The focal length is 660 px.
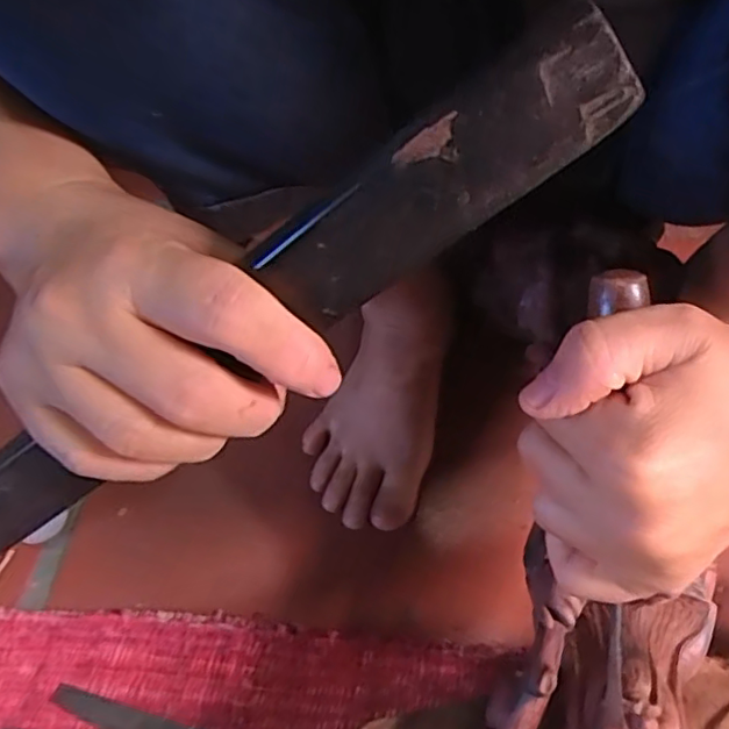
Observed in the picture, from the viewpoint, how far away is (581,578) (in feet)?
0.718

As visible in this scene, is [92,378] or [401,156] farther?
[92,378]

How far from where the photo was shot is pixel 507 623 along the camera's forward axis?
0.404m

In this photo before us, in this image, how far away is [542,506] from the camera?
0.716 feet

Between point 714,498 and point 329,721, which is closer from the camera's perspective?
point 714,498

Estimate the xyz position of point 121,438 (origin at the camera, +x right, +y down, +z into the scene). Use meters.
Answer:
(-0.066, 0.021, 0.207)

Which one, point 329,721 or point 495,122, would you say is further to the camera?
point 329,721

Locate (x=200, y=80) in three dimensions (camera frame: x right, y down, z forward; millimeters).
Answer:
(-50, -93, 232)

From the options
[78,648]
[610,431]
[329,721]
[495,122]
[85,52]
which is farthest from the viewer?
[78,648]

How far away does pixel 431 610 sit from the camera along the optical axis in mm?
417

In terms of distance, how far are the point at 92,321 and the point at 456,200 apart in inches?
4.18

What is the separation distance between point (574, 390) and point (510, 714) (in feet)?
0.538

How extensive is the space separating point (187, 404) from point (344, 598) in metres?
0.273

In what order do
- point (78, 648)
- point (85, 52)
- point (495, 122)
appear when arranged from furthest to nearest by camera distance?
point (78, 648) → point (85, 52) → point (495, 122)

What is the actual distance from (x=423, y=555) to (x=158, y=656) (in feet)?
0.557

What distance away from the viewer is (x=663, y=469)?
17.8cm

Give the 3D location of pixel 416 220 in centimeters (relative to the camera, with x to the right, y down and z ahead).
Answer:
(1.6, -3.9, 17.9)

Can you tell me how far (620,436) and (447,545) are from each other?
272mm

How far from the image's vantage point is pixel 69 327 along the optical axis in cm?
20.5

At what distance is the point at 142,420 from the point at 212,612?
279 mm

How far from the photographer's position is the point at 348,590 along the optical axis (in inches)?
17.12

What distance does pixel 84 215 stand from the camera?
23.9 centimetres

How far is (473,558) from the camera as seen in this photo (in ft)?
1.400
